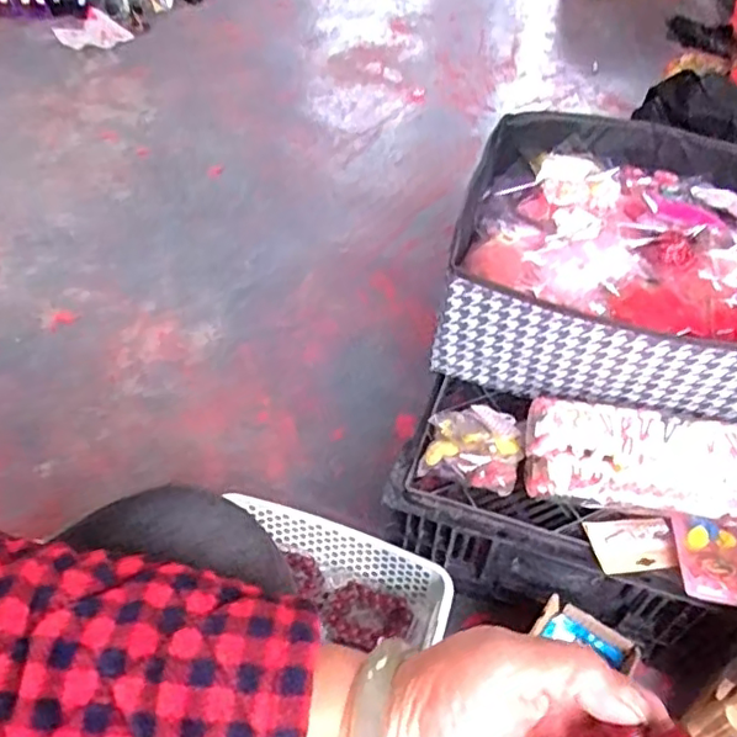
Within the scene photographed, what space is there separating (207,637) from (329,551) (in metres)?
0.56

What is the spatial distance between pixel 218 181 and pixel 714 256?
93.3 centimetres

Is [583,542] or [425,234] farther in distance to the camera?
[425,234]

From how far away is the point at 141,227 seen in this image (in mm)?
1279

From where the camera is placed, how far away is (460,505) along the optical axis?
2.304 ft

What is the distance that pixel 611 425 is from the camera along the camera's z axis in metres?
0.68

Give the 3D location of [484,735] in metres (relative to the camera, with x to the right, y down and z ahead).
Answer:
(0.043, 0.137, 0.253)

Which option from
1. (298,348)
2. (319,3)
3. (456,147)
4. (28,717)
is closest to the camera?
(28,717)

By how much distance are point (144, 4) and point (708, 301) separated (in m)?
1.73

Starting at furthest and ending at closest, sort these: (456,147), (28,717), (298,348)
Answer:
1. (456,147)
2. (298,348)
3. (28,717)

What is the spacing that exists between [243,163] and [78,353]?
53.9 centimetres

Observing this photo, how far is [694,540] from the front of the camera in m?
0.66

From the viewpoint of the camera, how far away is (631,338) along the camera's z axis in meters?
0.64

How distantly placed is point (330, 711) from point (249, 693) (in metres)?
0.03

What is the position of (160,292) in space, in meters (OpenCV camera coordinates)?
(-0.338, -0.123, 1.173)

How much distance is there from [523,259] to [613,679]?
1.724 feet

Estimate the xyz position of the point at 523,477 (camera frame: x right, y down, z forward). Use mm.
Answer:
(161, 113, 715)

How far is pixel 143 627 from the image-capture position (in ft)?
0.89

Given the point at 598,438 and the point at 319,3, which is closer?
the point at 598,438

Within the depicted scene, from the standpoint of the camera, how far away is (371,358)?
1.10 metres

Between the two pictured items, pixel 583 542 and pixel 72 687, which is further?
pixel 583 542

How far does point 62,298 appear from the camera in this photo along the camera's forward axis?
46.65 inches

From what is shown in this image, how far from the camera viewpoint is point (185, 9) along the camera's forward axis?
188.6cm
